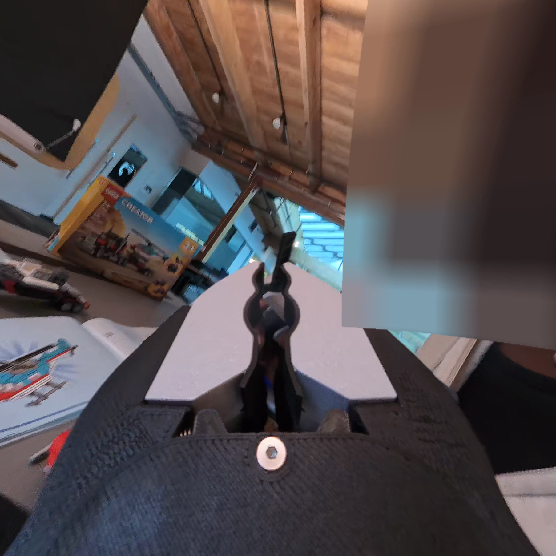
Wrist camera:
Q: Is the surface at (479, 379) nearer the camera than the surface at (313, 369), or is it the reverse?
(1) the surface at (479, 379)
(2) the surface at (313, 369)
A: 2
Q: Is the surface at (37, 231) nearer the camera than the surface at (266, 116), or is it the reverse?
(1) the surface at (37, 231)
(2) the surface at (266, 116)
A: 1
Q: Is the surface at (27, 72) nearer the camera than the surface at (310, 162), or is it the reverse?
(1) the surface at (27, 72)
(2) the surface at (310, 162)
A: 1
